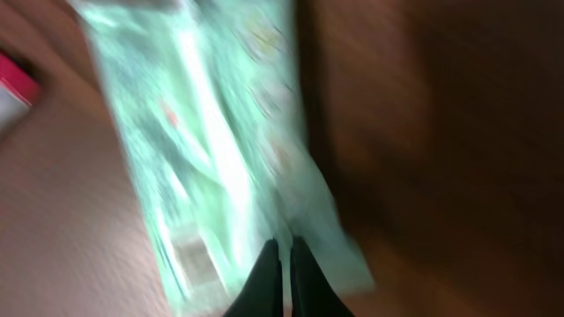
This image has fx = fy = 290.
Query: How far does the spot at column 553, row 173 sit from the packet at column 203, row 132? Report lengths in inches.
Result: 5.9 in
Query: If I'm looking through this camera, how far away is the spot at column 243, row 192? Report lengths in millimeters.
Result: 121 mm
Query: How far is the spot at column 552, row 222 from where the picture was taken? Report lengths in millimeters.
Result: 121 mm
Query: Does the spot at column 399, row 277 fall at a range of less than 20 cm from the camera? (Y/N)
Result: Y
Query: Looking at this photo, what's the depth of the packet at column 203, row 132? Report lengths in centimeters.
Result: 12.3 cm
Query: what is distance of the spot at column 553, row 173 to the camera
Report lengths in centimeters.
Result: 12.1 cm
